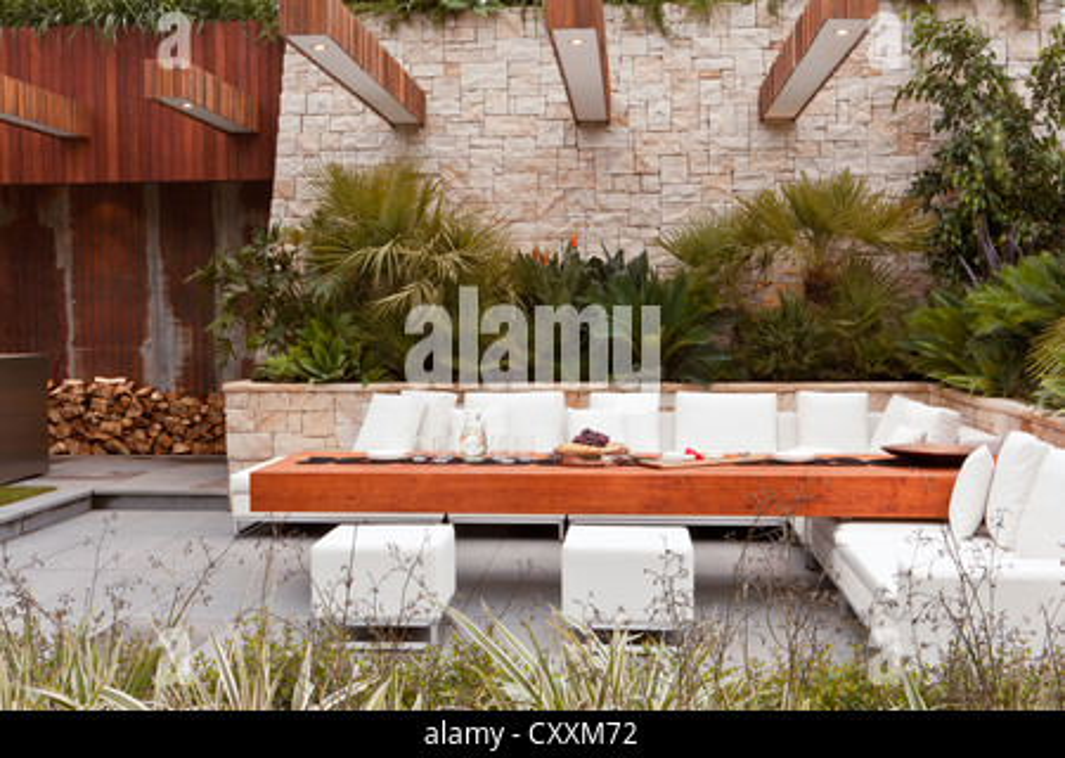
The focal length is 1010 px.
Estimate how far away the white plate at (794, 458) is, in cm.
489.5
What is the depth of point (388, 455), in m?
5.06
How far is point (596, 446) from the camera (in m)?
4.88
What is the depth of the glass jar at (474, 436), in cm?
482.0
